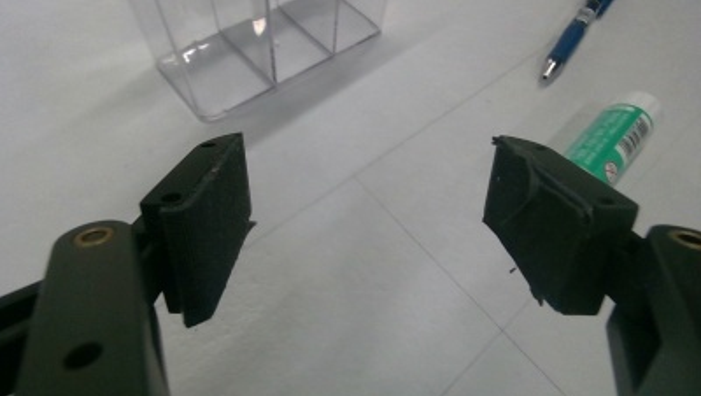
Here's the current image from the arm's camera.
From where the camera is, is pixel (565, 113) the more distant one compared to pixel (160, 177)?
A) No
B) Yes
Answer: B
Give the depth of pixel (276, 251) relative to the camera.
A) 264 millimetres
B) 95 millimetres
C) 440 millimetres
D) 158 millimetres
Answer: D
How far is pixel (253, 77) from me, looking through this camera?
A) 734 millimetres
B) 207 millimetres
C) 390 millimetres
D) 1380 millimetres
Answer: B
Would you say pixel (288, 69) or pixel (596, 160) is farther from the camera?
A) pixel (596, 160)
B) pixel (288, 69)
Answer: B
